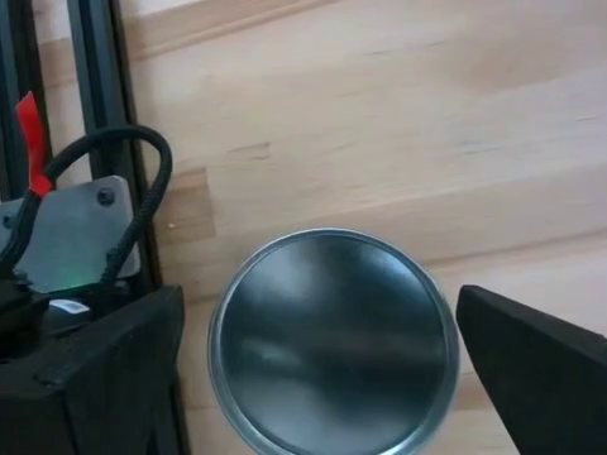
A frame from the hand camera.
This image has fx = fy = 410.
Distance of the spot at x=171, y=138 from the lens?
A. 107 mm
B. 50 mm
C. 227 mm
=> C
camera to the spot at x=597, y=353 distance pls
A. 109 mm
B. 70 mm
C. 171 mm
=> B
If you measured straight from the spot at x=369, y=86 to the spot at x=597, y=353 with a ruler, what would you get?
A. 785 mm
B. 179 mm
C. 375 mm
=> B
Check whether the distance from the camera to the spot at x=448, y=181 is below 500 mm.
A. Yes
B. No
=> A
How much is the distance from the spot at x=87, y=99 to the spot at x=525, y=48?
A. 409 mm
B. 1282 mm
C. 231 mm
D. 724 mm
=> C
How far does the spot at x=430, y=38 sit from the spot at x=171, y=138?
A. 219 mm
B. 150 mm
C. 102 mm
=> B
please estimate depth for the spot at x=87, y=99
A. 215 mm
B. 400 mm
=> A
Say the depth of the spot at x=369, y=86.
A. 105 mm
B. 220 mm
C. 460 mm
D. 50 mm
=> B
